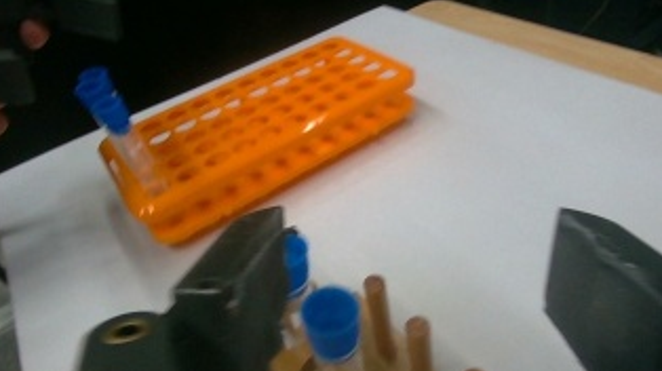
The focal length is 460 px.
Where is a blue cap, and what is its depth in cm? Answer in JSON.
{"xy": [332, 306], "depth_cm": 12.7}
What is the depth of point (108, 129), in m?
0.27
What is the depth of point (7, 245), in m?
0.37
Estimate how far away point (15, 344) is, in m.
1.12
